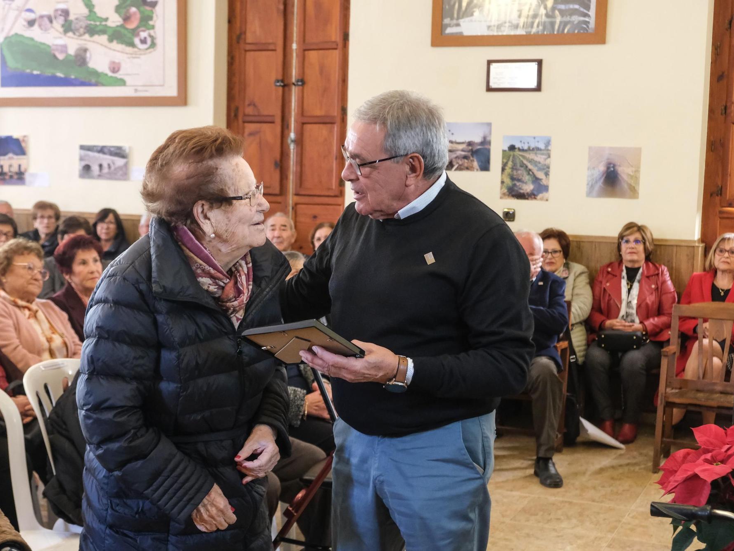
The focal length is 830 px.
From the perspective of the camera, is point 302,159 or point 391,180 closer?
point 391,180

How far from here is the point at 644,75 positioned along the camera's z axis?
5.70 metres

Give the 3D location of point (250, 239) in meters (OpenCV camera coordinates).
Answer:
(-0.23, -0.07, 1.66)

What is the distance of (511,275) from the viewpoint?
5.51ft

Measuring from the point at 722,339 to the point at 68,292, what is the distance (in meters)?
3.66

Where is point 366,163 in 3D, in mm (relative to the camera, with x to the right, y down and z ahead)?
(-2, -234, 1742)

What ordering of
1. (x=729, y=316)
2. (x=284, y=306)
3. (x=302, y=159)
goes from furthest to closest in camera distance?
(x=302, y=159), (x=729, y=316), (x=284, y=306)

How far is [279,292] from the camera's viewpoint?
1.95 metres

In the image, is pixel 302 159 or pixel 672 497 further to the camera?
pixel 302 159

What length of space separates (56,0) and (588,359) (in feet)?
17.8

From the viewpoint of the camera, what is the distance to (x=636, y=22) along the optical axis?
5692 millimetres

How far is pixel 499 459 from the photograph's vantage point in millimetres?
4763

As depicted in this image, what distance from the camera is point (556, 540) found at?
358 cm

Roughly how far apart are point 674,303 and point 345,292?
4228 millimetres

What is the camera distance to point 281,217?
20.2ft

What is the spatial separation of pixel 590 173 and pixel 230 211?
4.65 metres

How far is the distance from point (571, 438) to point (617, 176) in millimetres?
1904

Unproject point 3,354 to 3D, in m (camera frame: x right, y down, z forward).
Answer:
(-1.53, 0.33, 3.48)

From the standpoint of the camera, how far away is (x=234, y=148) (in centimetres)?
165

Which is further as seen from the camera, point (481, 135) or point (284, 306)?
point (481, 135)

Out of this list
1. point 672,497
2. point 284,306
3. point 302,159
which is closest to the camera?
point 672,497

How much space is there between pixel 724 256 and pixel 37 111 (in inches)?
230

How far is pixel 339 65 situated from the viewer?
6.70m
